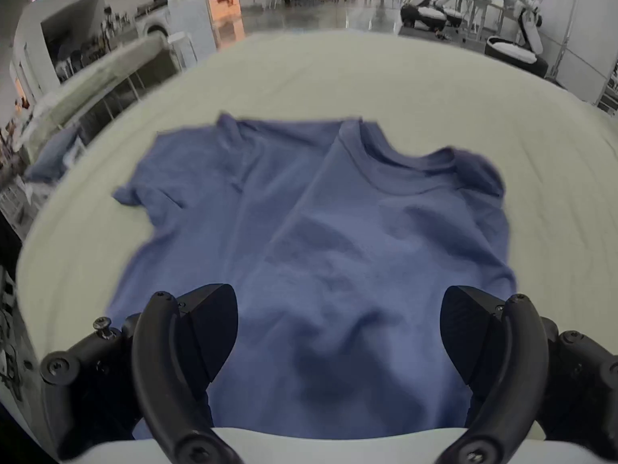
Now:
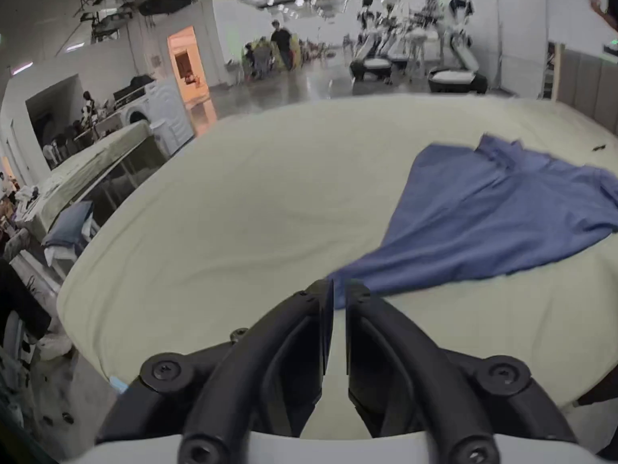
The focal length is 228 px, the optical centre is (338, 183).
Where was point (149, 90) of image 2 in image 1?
[173, 1]
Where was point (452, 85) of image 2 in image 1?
[513, 59]
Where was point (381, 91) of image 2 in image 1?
[433, 40]
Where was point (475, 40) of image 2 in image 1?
[544, 23]
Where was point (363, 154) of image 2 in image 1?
[458, 120]
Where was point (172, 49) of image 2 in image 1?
out of view
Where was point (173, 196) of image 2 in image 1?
[156, 130]
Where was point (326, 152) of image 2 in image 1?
[400, 100]
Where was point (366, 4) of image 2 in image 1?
out of view
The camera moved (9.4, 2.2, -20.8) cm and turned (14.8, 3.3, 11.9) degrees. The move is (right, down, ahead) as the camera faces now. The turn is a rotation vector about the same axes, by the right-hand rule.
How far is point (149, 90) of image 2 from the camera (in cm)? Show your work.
In image 1: (173, 1)
Lens distortion: too large to triangulate
Depth ≈ 164.5 cm
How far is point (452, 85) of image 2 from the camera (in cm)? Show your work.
In image 1: (513, 59)
Lens distortion: too large to triangulate
Depth ≈ 219.4 cm
